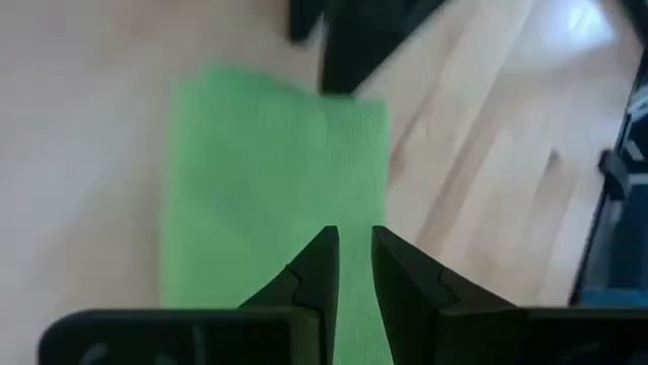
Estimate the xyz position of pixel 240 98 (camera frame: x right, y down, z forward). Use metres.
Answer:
(-0.044, -0.044, 0.166)

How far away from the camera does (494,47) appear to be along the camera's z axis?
0.895ft

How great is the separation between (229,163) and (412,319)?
11.7 cm

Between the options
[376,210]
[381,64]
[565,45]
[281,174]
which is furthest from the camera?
[565,45]

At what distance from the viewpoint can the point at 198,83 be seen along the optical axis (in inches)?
6.36

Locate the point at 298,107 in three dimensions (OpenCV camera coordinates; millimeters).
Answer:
(-16, -43, 183)

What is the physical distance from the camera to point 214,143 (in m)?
0.157

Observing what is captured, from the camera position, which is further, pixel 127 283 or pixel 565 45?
pixel 565 45

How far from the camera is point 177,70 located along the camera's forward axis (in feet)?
0.517

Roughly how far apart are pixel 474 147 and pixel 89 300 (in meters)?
0.254

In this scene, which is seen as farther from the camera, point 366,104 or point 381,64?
point 366,104

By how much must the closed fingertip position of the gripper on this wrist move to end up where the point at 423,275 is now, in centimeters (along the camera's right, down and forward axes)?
(1.1, 0.0, -3.9)

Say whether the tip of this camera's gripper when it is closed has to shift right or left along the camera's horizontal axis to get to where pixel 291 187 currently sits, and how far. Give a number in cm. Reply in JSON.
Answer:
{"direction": "left", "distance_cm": 2.9}

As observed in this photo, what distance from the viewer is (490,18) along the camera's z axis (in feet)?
0.894

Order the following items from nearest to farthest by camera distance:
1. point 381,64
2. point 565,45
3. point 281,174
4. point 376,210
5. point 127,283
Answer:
point 381,64 → point 127,283 → point 281,174 → point 376,210 → point 565,45

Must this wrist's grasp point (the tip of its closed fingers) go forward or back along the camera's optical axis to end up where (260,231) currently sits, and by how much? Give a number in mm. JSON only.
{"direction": "forward", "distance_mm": 52}

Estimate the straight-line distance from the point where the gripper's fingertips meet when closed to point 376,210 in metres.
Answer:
0.091

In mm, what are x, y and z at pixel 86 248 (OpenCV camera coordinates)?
(-101, 27, 136)

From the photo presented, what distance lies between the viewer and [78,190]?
0.136 m

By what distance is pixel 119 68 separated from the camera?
146 mm

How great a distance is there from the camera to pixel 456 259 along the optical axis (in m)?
0.233

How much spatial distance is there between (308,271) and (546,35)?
0.358 metres

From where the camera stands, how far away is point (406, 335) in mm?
74

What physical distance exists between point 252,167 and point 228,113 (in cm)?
2.9

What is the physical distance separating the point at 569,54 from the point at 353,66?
1.077ft

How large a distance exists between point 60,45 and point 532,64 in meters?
0.343

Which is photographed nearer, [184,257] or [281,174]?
[184,257]
